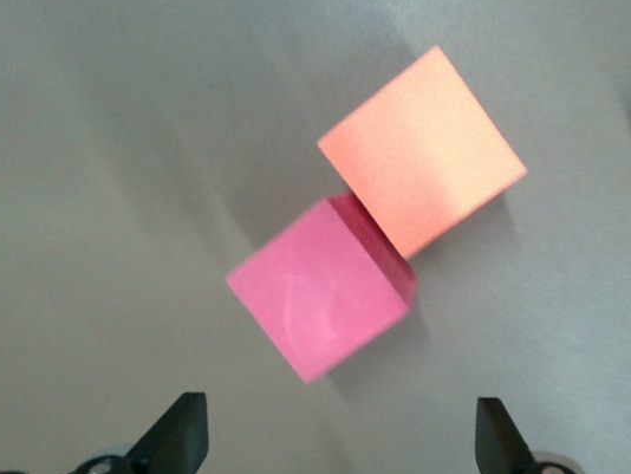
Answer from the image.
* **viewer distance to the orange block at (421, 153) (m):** 0.18
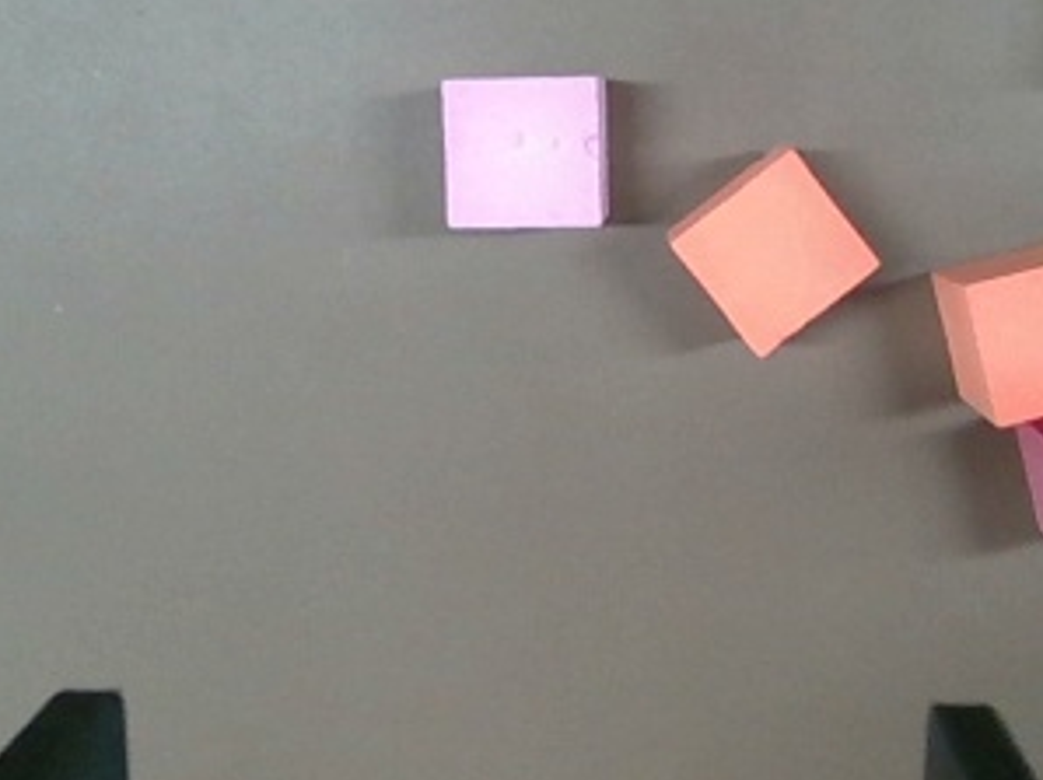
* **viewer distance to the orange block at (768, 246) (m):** 0.54
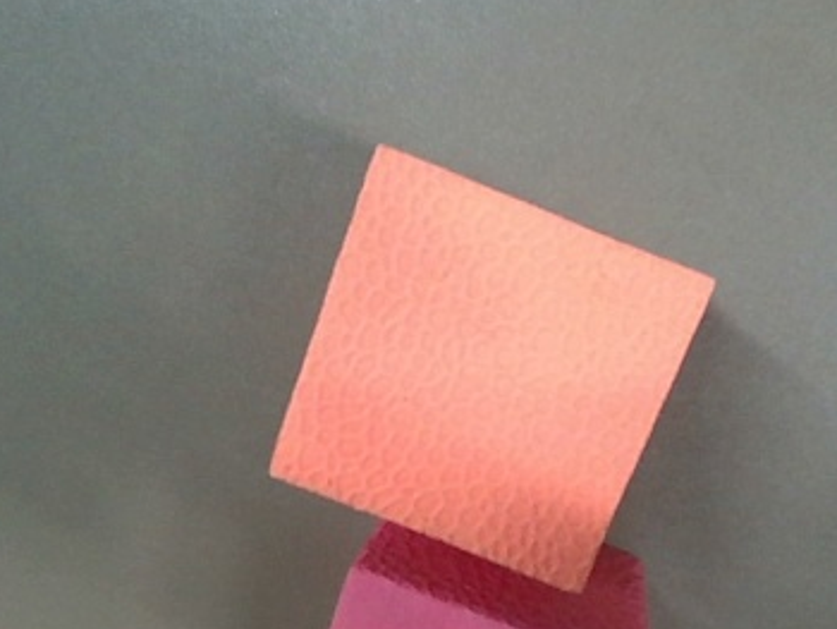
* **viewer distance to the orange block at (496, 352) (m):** 0.16
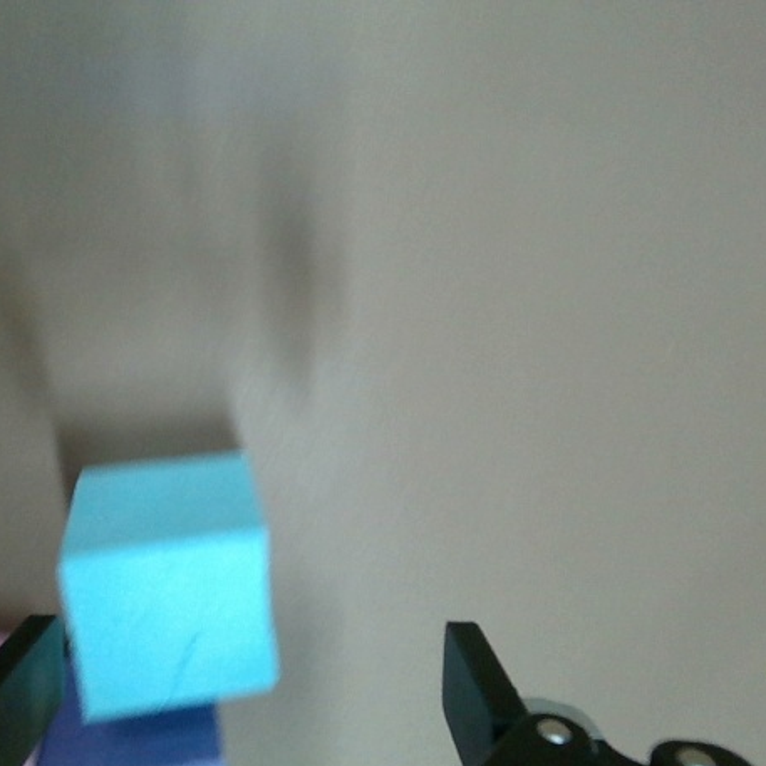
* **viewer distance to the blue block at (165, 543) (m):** 0.17
